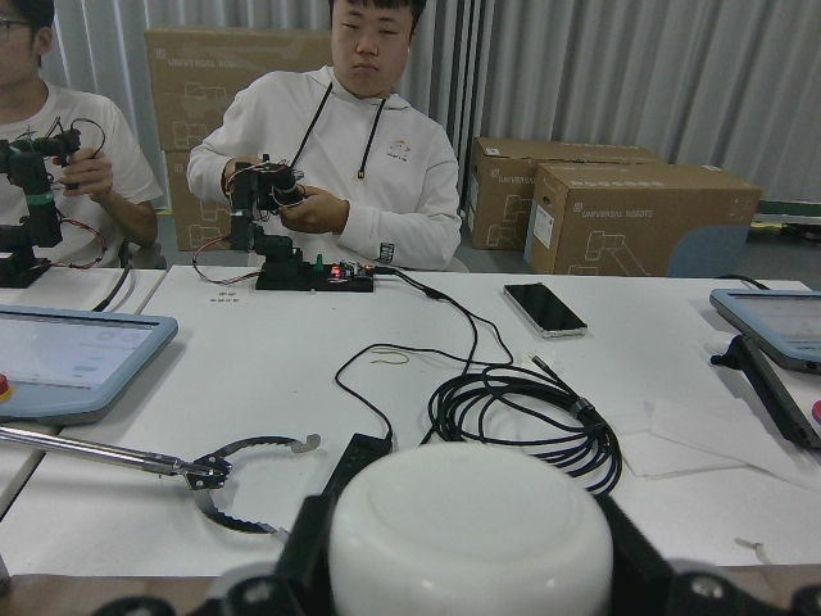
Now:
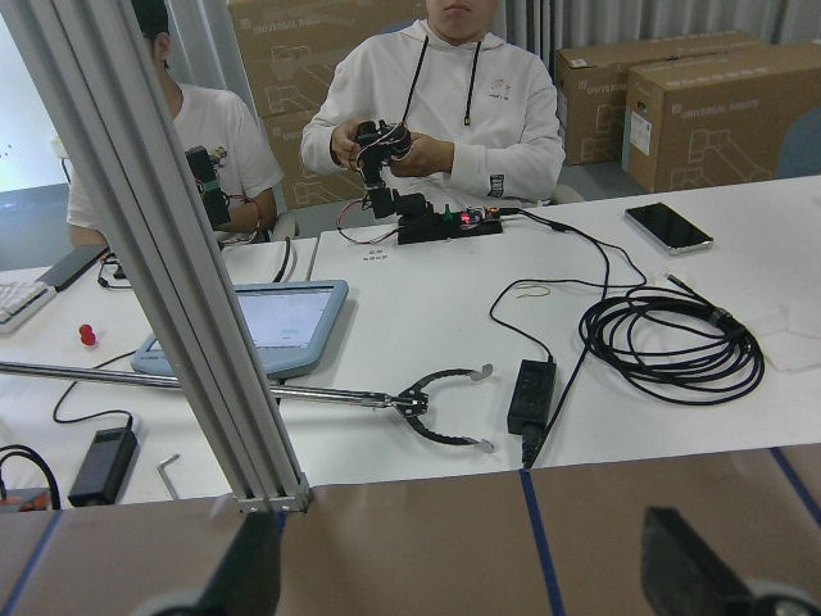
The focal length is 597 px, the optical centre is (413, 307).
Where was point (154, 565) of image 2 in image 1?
out of view
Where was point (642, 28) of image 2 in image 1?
[554, 131]
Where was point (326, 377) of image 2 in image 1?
[116, 430]
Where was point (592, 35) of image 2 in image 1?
[509, 129]
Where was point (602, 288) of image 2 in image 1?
[465, 362]
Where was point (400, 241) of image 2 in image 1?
[259, 286]
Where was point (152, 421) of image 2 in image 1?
out of view
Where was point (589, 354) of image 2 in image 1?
[435, 435]
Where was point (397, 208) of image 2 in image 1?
[257, 246]
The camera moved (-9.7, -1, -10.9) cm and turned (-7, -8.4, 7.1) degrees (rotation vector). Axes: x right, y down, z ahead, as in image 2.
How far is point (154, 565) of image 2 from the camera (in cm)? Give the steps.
Same point in image 1: out of view, so can't triangulate
Depth by eye ≈ 54.9 cm
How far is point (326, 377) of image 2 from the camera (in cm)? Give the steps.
Same point in image 1: (116, 430)
Lens distortion: small
Without the rotation = (116, 430) rotated by (7, 8.4, -7.1) degrees = (234, 378)
Disparity in x = 234 - 326 = -92 px
Pixels from centre = 234 - 413 = -179 px
Depth = (focal length * move right - pixels from centre * move ahead) / disparity = (597 * (-9.7) - (-179) * (-10.9)) / (-92) = (-5790.9 - 1951.1) / (-92) = -7742 / (-92) = 84.2 cm
